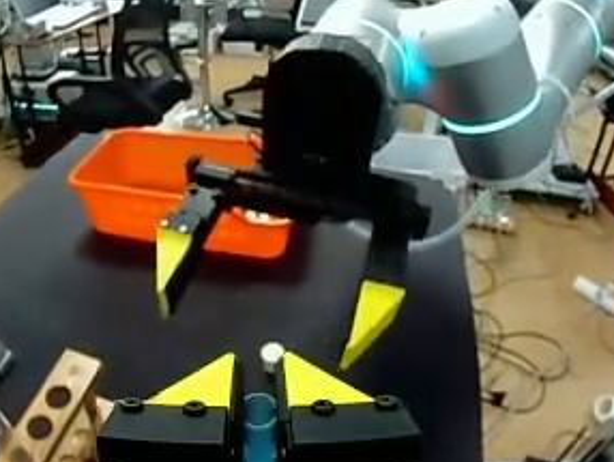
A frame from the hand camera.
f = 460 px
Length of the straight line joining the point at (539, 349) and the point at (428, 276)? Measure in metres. That's roughly 1.132 m.
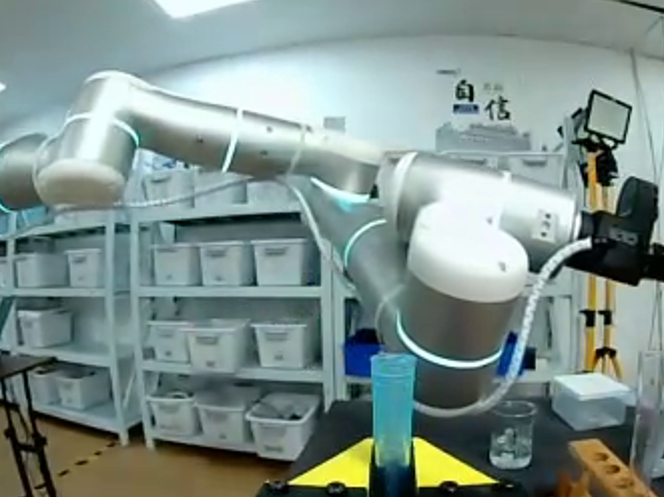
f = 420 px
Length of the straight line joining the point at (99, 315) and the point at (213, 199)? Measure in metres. That's roughly 1.486 m.
